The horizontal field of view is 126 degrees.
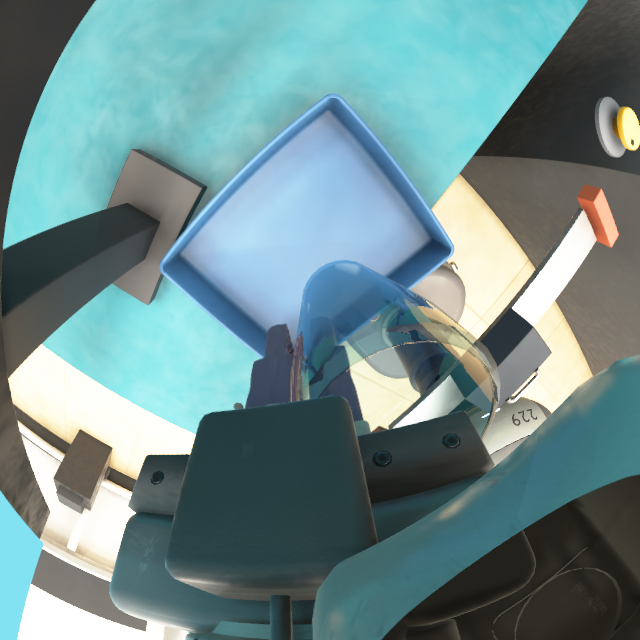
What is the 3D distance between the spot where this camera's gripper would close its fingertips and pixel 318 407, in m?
0.106

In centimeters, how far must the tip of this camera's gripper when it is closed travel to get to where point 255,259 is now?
18.9

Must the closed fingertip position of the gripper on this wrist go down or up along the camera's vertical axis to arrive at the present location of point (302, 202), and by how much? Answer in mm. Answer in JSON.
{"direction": "up", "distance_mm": 136}

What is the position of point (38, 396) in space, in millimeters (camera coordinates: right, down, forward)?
(-2102, 571, 1397)

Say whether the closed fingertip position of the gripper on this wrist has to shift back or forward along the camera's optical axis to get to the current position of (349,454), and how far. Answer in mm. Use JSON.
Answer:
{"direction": "back", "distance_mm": 115}

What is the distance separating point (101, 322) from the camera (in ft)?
1.118

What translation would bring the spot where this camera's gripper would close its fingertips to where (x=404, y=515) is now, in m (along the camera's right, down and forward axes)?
(0.026, 0.027, -0.109)

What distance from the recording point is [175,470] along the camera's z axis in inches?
2.61

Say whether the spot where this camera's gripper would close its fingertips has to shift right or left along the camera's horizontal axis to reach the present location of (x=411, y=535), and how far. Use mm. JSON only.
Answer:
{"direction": "right", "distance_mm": 17}

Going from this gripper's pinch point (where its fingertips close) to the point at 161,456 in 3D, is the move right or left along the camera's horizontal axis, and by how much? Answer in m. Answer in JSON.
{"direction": "left", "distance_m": 0.038}

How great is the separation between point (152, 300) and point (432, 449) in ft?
1.171

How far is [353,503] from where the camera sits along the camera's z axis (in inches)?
1.37

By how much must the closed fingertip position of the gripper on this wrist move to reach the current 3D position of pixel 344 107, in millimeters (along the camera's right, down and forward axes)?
(30, -196, 47)

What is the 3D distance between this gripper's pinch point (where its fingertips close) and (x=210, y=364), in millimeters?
276

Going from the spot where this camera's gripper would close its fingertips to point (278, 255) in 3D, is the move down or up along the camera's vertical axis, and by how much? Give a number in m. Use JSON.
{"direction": "up", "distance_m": 0.084}

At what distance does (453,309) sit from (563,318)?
1.117 m

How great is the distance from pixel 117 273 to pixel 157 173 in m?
0.113

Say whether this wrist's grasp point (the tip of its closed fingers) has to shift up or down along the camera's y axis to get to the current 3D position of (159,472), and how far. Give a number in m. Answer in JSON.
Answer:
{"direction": "down", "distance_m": 0.031}

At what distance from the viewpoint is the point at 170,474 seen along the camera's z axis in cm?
6.5

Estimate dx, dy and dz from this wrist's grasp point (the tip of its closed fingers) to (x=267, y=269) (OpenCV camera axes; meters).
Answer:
(-0.050, -0.069, 0.165)
